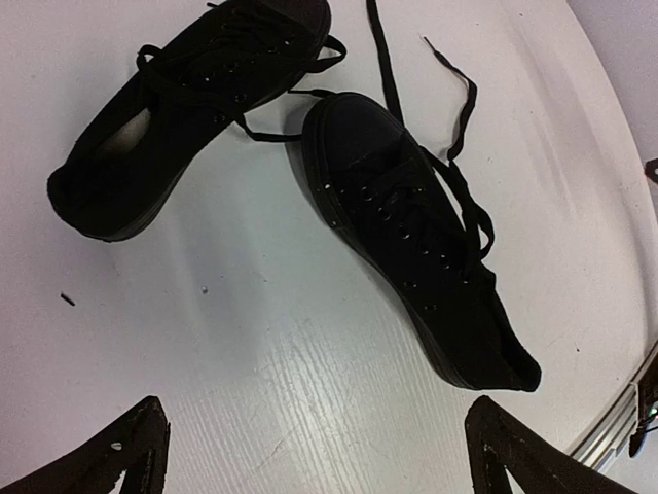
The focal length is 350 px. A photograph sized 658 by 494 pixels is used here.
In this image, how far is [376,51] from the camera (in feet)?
0.951

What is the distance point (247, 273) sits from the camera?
0.742 ft

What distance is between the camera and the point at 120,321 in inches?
7.70

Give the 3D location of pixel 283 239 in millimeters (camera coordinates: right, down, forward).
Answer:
(-25, -1, 237)

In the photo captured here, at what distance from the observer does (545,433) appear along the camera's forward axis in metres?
0.292

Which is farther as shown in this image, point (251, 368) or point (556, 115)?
point (556, 115)

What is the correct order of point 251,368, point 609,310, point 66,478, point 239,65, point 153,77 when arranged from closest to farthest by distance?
point 66,478
point 153,77
point 239,65
point 251,368
point 609,310

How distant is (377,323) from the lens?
24.9cm

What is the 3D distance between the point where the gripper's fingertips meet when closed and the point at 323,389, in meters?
0.145

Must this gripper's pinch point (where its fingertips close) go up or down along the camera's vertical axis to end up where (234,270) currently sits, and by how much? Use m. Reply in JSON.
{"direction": "up", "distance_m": 0.033}

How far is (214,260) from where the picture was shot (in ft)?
0.724

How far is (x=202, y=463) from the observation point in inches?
7.69

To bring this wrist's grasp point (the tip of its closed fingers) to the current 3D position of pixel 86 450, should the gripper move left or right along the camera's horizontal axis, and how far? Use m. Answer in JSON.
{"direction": "left", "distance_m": 0.054}

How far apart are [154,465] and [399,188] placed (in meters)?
0.198

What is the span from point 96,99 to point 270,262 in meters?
0.180

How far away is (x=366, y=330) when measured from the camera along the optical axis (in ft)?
0.805

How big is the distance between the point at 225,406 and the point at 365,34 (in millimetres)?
331

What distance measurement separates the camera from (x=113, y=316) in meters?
0.195

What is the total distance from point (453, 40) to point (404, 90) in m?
0.120

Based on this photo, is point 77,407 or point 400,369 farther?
point 400,369

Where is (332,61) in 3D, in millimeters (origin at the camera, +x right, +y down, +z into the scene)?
(10, -138, 245)

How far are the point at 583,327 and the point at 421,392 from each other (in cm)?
25.0

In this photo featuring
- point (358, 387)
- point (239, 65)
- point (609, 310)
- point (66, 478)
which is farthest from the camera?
point (609, 310)

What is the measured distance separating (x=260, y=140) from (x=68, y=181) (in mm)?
135

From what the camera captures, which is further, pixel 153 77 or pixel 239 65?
pixel 239 65

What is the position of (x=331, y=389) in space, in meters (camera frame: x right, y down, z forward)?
(0.008, 0.104, 0.231)

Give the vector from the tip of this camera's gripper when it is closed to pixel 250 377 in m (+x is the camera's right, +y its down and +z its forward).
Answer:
(-0.046, 0.038, 0.122)
